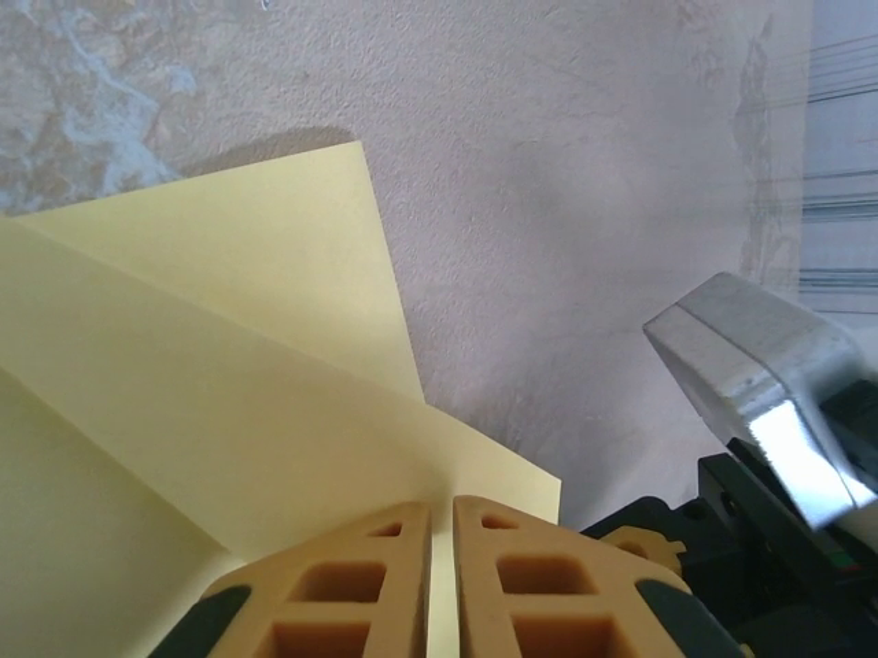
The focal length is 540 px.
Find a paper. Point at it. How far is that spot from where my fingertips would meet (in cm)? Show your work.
Where the fingertips would meet: pixel (438, 520), depth ≈ 9.4 cm
Paper: pixel (272, 444), depth ≈ 10.1 cm
Ahead = object depth - fingertip depth = 10.1 - 9.4 = 0.7 cm
Right of the fingertips ≈ -3.1 cm
Down from the fingertips ≈ -1.2 cm
Distance = √(ahead² + right² + down²) = √(0.7² + (-3.1)² + (-1.2)²) = 3.4 cm
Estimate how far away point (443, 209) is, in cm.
12.9
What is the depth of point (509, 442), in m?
0.158
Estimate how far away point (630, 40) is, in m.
0.199
